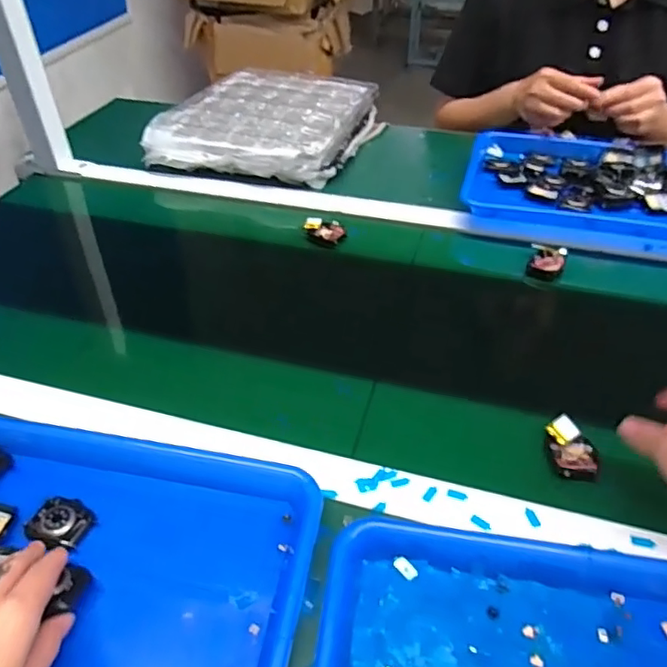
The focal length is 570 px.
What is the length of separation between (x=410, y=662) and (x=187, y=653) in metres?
0.141

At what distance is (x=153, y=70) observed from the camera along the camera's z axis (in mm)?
1975

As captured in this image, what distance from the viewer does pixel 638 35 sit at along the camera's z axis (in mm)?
885

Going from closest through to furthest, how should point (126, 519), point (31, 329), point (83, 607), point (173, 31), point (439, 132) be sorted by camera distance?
point (83, 607), point (126, 519), point (31, 329), point (439, 132), point (173, 31)

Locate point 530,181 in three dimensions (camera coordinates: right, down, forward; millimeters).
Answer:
(263, -203, 786)

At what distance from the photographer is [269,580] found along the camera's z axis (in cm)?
38.2

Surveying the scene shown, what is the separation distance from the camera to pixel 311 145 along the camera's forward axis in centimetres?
79.3

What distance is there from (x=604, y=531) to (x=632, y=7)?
79.3 centimetres

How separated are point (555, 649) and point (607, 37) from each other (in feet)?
2.903

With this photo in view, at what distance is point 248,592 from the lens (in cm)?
37.8

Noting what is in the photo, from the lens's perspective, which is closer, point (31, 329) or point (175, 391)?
point (31, 329)

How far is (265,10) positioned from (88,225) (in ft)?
4.023

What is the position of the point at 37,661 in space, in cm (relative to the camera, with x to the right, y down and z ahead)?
(-16.8, 18.5, 30.5)

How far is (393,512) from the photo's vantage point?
1.412 ft

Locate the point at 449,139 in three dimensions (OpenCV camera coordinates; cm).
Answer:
(20.2, -34.1, 102.9)

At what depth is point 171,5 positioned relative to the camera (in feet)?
6.023

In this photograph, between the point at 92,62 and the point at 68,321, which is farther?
the point at 92,62

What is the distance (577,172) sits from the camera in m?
0.794

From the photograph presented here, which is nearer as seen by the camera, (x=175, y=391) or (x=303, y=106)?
(x=303, y=106)

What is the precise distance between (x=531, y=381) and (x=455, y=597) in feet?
2.770

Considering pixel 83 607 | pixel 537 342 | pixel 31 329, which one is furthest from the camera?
pixel 537 342

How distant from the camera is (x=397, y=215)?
0.768 meters

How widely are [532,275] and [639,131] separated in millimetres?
342
